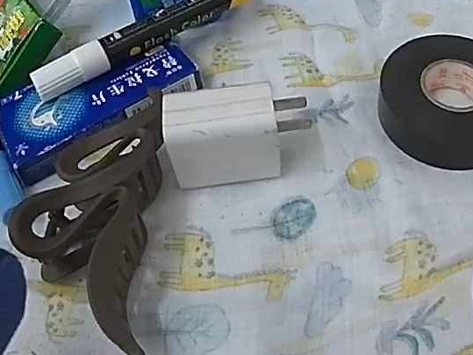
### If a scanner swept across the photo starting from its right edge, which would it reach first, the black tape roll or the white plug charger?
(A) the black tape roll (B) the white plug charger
(A)

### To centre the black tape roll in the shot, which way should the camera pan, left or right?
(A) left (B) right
(B)

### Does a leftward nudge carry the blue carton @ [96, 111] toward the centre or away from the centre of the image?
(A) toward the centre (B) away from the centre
(B)

